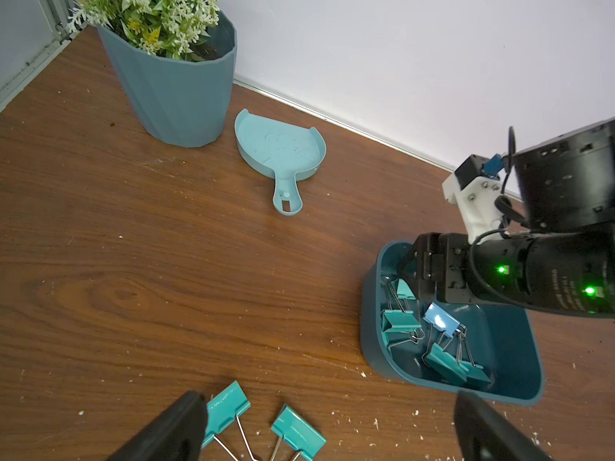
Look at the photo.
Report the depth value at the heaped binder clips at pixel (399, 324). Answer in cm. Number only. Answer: 32.7
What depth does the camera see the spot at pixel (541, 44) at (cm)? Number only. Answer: 39.5
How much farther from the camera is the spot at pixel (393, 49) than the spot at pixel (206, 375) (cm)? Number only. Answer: 16.7
